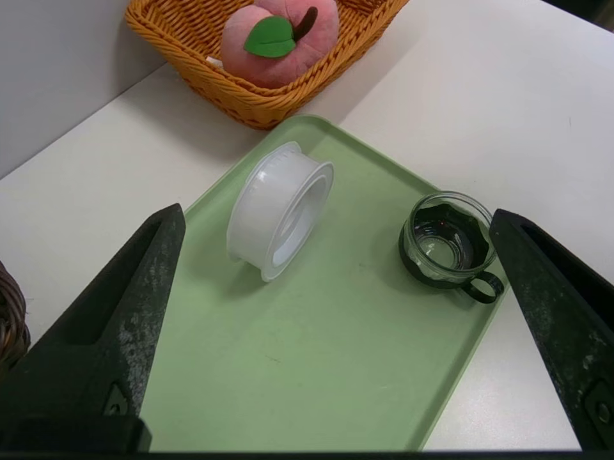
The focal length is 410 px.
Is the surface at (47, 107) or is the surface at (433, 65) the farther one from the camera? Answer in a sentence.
My answer is the surface at (433, 65).
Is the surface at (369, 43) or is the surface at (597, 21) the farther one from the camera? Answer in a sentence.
My answer is the surface at (597, 21).
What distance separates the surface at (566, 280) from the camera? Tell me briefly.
Approximately 3.6 inches.
